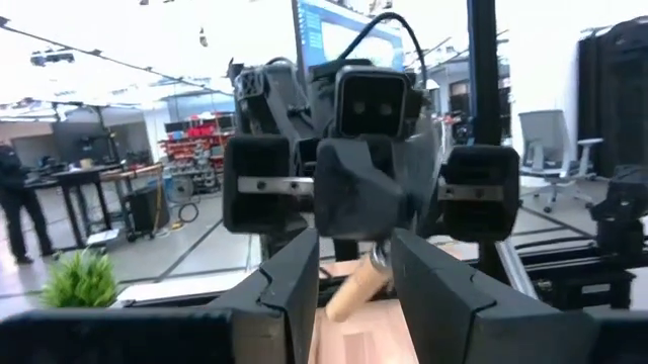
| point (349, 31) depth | 0.985 m |
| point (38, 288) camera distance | 2.797 m |
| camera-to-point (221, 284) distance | 0.690 m |
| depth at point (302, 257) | 0.082 m |
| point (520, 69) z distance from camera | 3.311 m |
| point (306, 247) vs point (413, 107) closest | point (306, 247) |
